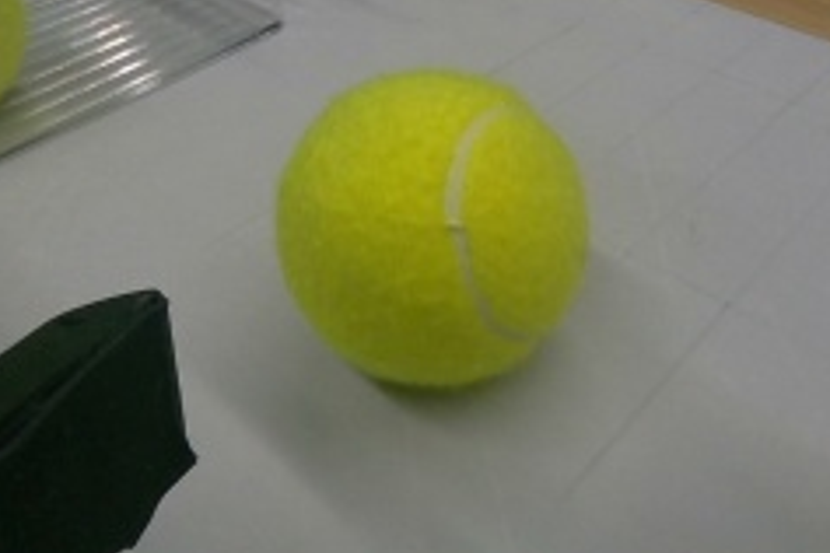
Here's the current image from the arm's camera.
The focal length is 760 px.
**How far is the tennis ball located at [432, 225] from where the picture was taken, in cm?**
approx. 13.0 centimeters

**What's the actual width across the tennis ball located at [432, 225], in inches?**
approx. 2.3 inches

